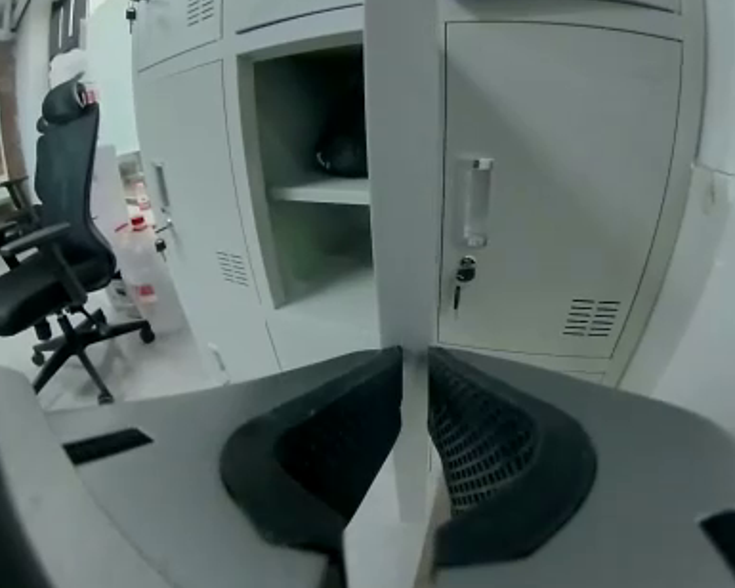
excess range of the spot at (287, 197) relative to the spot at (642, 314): 17 centimetres
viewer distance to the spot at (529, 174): 26 centimetres
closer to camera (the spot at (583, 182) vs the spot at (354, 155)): the spot at (583, 182)
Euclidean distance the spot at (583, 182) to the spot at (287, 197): 43 centimetres
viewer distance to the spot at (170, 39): 33 centimetres
